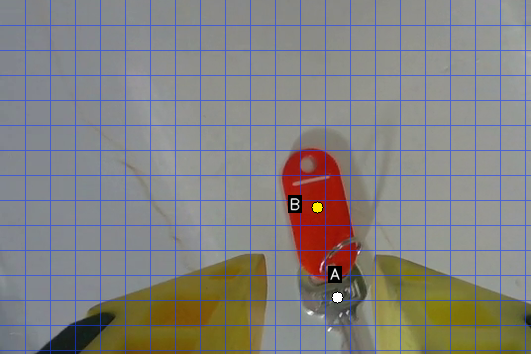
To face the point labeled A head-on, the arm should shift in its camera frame down.
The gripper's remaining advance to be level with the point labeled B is 49 mm.
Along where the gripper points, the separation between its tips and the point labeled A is 33 mm.
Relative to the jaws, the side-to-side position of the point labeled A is 7 mm to the right.
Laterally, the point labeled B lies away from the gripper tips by 1 mm to the left.
